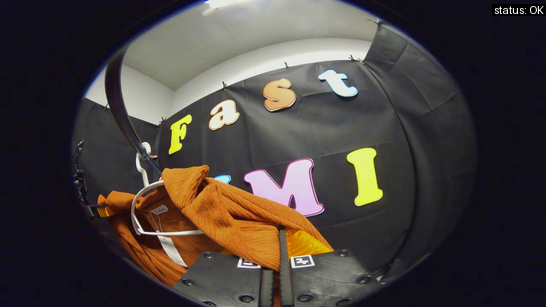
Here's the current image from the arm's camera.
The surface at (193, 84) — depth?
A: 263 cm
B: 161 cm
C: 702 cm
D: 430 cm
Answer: B
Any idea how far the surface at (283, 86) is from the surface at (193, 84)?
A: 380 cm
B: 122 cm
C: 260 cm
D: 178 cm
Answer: D
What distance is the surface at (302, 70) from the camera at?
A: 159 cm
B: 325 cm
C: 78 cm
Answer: C
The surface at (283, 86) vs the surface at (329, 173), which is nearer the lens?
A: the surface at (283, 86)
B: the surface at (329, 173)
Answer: B
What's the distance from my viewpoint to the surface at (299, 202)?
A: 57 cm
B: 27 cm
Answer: A
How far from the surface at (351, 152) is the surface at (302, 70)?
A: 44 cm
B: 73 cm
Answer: B
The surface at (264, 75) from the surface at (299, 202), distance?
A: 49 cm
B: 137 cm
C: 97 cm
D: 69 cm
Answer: C
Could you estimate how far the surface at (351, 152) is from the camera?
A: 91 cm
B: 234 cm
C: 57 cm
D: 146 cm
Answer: C
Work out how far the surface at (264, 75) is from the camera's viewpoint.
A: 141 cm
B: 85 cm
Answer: B
